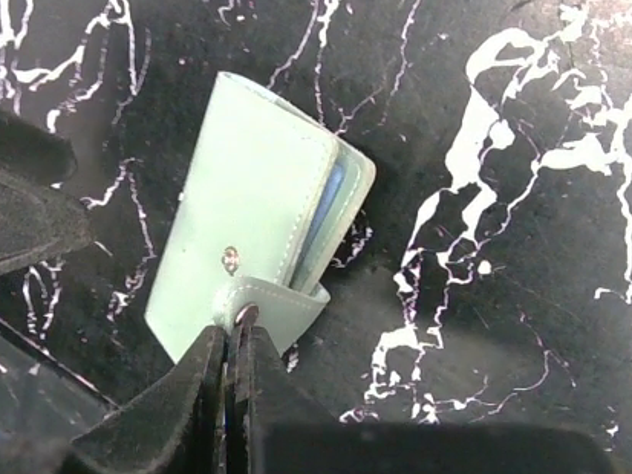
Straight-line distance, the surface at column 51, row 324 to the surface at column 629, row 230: 25 cm.
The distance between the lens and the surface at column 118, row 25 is 24 cm.
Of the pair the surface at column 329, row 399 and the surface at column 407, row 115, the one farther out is the surface at column 329, row 399.
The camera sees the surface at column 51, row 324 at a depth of 29 cm.
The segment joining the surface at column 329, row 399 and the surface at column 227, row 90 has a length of 12 cm.
